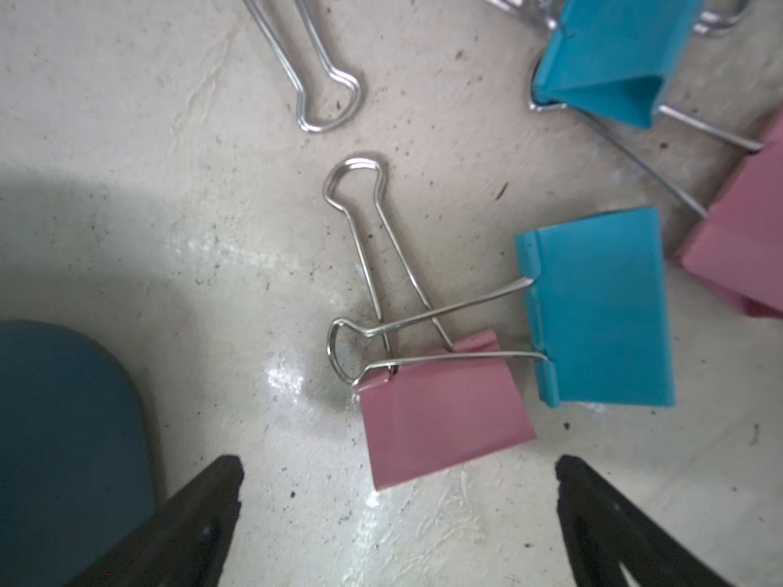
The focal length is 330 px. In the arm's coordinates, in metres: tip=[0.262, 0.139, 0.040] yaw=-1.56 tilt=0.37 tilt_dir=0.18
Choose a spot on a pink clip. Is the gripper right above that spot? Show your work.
Pink clip: pixel (442, 422)
Spot straight below the gripper: (402, 463)
Offset right in the picture ≈ 0.012 m
Offset up in the picture ≈ 0.012 m
Picture right, in the arm's axes = (cos(yaw), sin(yaw)) = (cos(-1.56), sin(-1.56)) = (0.011, -1.000)
Picture up, in the arm's axes = (-sin(yaw), cos(yaw)) = (1.000, 0.011)
Move = offset right × picture right + offset up × picture up = 0.012 × (0.011, -1.000) + 0.012 × (1.000, 0.011) = (0.012, -0.012) m
Target = tip + move = (0.262, 0.139) + (0.012, -0.012) = (0.274, 0.127) m
Distance to move = √(0.012² + (-0.012)²) = 0.017 m
Lined up (within 0.02 m)? 0.017 < 0.02, so yes
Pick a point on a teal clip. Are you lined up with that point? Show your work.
Teal clip: pixel (600, 310)
Spot straight below the gripper: (402, 463)
Offset right in the picture ≈ 0.055 m
Offset up in the picture ≈ 0.046 m
Picture right, in the arm's axes = (cos(yaw), sin(yaw)) = (cos(-1.56), sin(-1.56)) = (0.011, -1.000)
Picture up, in the arm's axes = (-sin(yaw), cos(yaw)) = (1.000, 0.011)
Move = offset right × picture right + offset up × picture up = 0.055 × (0.011, -1.000) + 0.046 × (1.000, 0.011) = (0.047, -0.054) m
Target = tip + move = (0.262, 0.139) + (0.047, -0.054) = (0.309, 0.085) m
Distance to move = √(0.047² + (-0.054)²) = 0.072 m
Lined up (within 0.02 m)? 0.072 ≥ 0.02, so no
